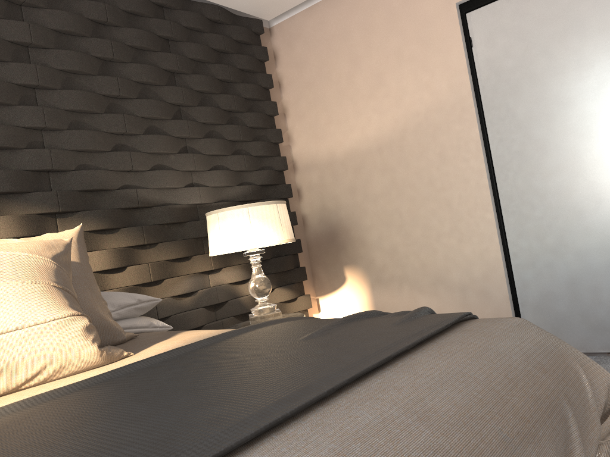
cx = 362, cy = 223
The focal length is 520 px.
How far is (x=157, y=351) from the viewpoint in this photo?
1.51 meters

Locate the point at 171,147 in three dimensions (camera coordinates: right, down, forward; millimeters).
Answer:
(-1084, -428, 2970)

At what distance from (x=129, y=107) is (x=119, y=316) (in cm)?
126

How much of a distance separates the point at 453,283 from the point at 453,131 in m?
0.93

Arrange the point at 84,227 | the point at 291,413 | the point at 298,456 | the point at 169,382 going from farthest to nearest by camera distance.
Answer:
the point at 84,227 → the point at 169,382 → the point at 291,413 → the point at 298,456

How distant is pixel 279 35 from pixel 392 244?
1.79 m

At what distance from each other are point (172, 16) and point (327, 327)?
260 cm

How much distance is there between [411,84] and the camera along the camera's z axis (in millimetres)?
3283

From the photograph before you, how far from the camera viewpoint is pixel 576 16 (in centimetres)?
275

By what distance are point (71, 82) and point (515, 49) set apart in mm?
2344

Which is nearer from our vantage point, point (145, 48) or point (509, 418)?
point (509, 418)

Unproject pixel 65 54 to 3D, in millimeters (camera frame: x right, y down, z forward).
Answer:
(-1448, -825, 2558)

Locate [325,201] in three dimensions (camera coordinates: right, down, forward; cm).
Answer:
(-27, -16, 377)

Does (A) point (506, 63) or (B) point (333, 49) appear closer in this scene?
(A) point (506, 63)

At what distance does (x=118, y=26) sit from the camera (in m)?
2.84

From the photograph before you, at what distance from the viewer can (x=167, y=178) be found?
2907mm

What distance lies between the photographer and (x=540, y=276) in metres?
2.98

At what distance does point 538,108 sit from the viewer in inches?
114

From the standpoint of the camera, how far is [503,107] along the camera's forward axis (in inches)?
119

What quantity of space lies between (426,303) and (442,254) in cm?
34

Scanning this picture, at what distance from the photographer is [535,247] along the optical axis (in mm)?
2977

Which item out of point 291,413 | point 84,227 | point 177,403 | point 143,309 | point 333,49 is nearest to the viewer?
point 291,413
